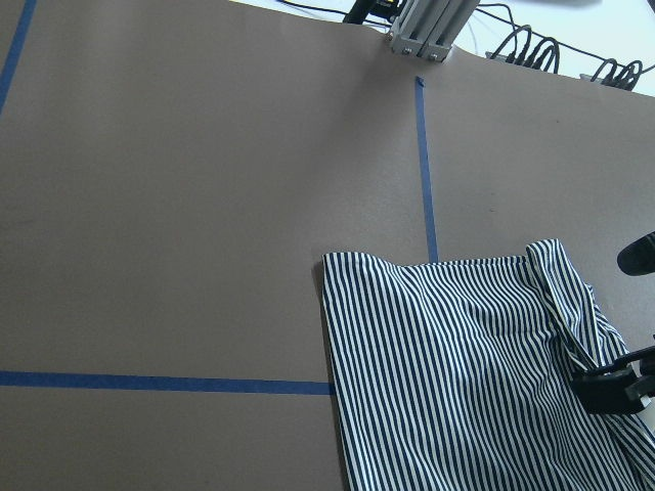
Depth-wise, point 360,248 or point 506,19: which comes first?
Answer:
point 360,248
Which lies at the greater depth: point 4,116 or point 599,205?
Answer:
point 599,205
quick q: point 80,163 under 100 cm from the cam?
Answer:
Yes
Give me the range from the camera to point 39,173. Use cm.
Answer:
39.3
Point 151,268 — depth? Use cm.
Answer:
38.8
